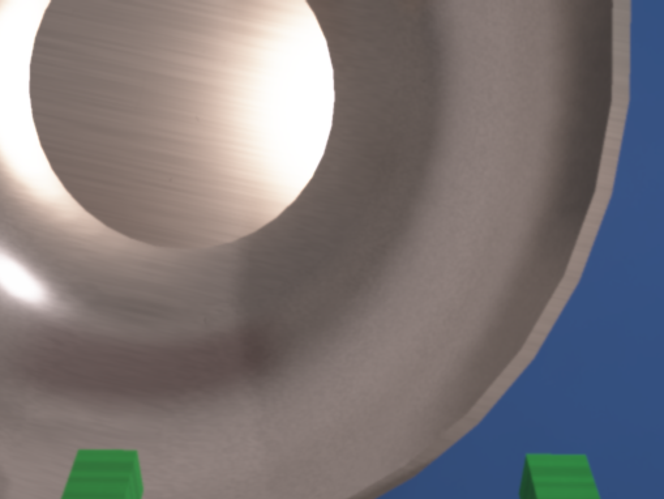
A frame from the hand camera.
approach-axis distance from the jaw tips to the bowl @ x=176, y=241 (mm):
77
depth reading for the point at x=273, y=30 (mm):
211
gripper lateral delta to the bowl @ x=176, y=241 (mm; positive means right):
-41
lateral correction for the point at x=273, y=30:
left
